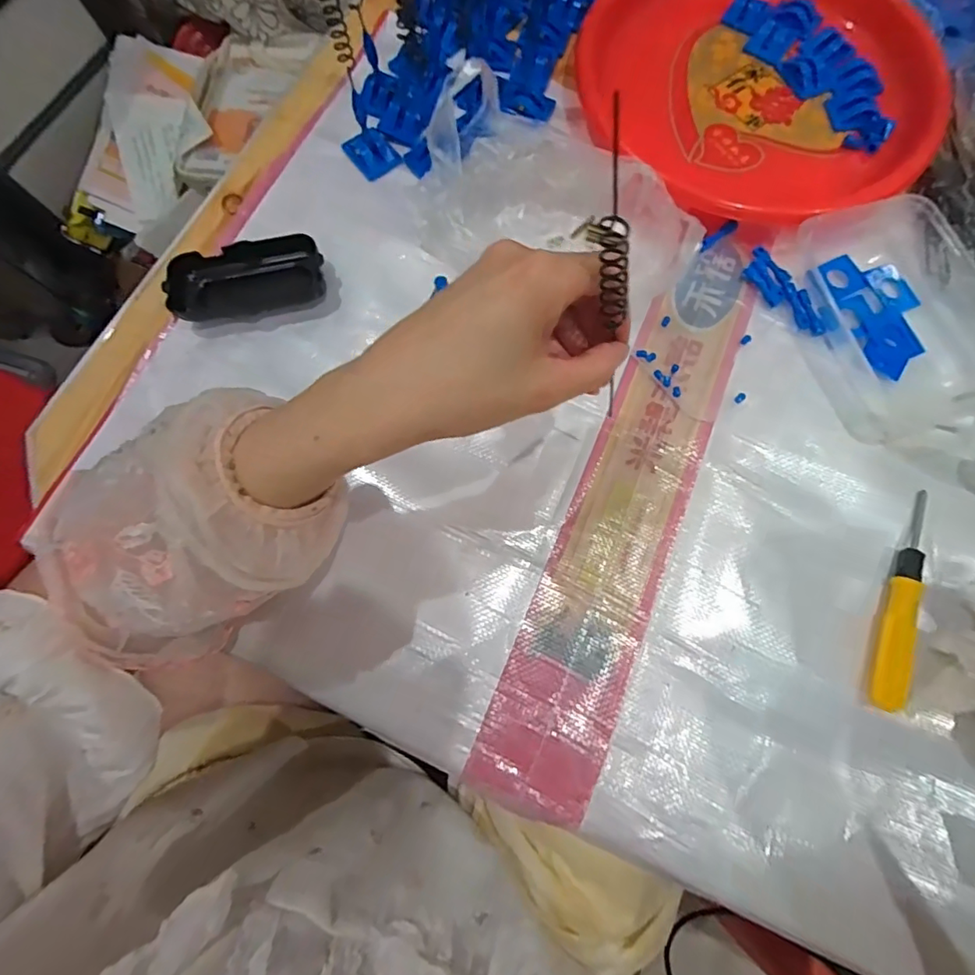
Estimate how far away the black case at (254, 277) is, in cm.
41.2
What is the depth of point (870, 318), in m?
0.406
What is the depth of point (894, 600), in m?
0.336
